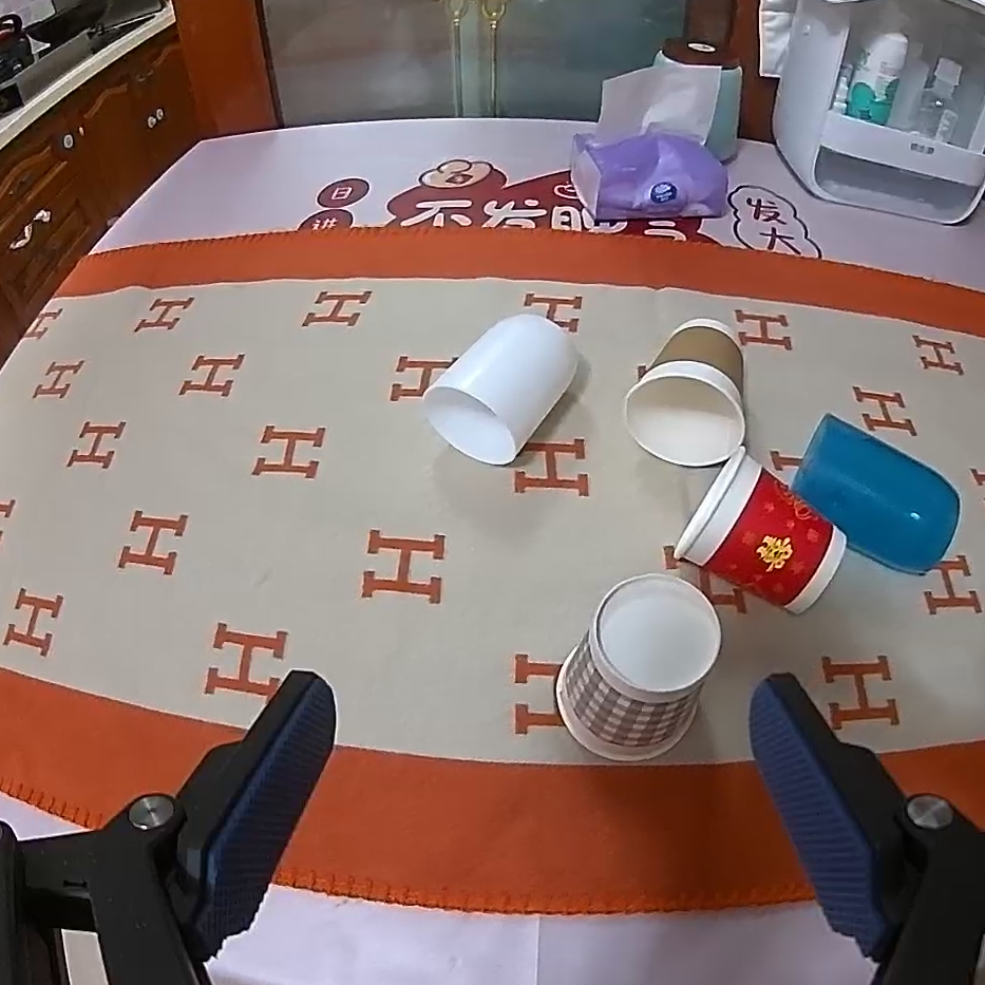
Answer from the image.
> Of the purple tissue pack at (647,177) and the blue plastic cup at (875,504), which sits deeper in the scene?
The purple tissue pack.
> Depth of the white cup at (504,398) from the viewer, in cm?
38.4 centimeters.
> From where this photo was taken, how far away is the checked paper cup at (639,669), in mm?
260 millimeters.
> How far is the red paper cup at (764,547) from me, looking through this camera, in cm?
32.9 centimeters.
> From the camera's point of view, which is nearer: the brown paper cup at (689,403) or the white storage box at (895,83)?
The brown paper cup.
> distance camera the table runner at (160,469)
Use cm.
41.1 centimeters.
